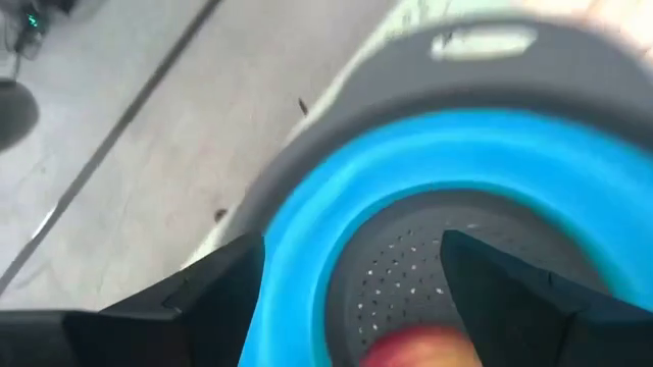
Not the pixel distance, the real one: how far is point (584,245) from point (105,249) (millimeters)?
about 1443 millimeters
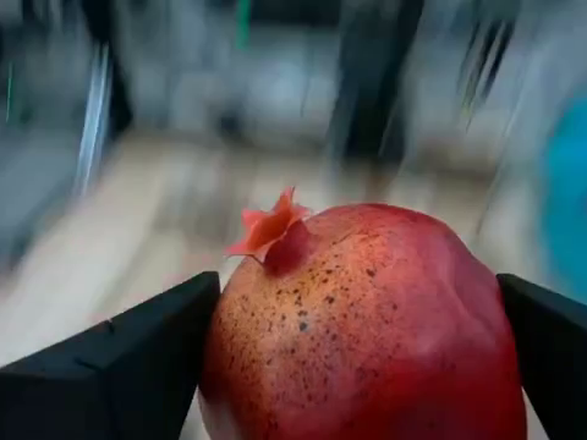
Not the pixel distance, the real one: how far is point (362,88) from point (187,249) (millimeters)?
about 292 millimeters
